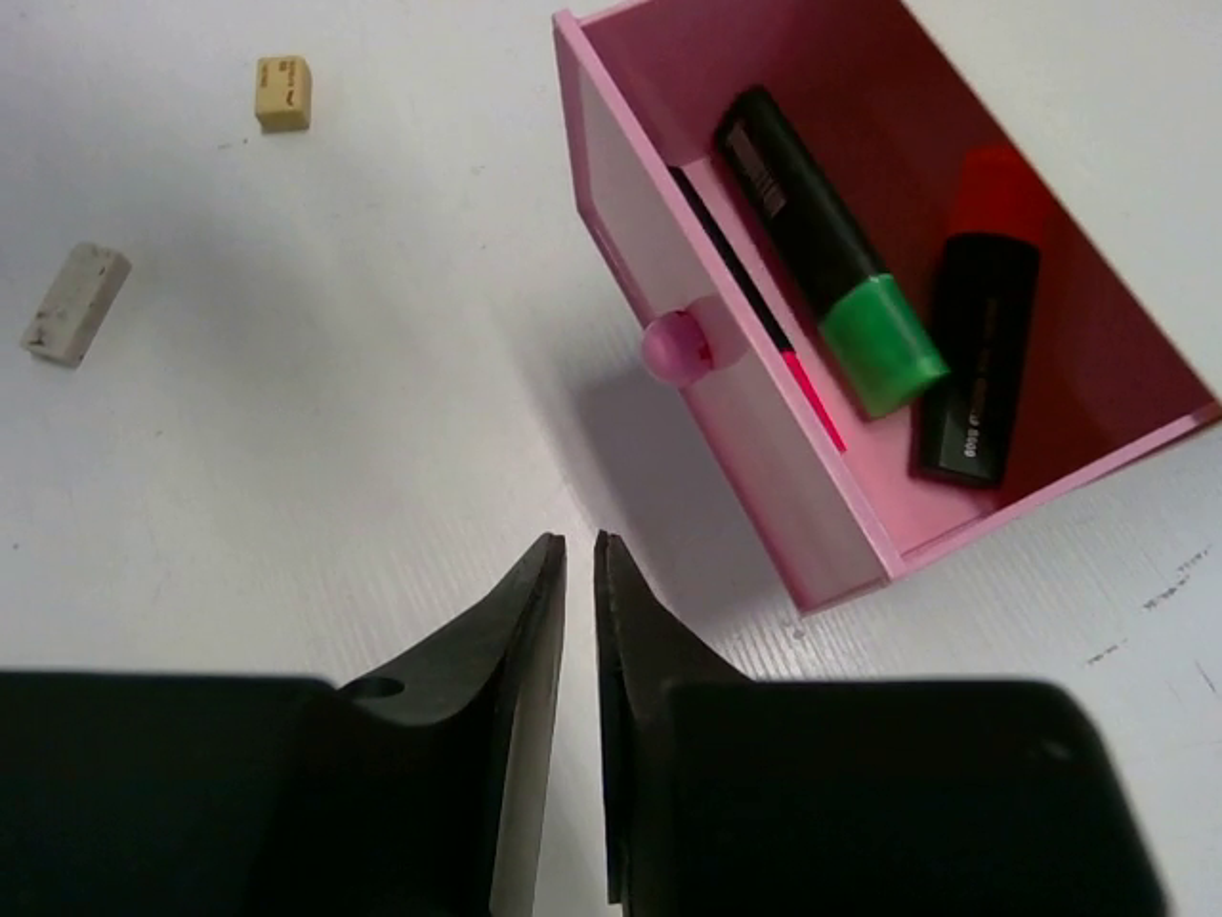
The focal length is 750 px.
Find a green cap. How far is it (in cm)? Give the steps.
Pixel: (871, 329)
Opposite edges: (848, 292), (912, 399)
Apparent size = √((912 − 848)² + (399 − 292)²) = 125 px
Physical size ≈ 3.4 cm
Depth = focal length × physical size ÷ apparent size = 750 × 3.4 ÷ 125 = 20.4 cm
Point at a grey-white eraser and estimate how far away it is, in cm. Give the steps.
Pixel: (86, 285)
Opposite edges: (46, 358), (105, 249)
Apparent size = √((105 − 46)² + (358 − 249)²) = 124 px
Physical size ≈ 5.4 cm
Depth = focal length × physical size ÷ apparent size = 750 × 5.4 ÷ 124 = 32.7 cm
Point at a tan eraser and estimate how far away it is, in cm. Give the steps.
Pixel: (281, 77)
Opposite edges: (283, 56), (283, 130)
Apparent size = 130 − 56 = 74 px
Physical size ≈ 3.7 cm
Depth = focal length × physical size ÷ apparent size = 750 × 3.7 ÷ 74 = 37.5 cm
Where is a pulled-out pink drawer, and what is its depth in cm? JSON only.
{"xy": [884, 113], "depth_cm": 23.9}
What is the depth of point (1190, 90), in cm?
16.1
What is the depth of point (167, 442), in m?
0.312
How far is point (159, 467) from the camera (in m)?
0.309
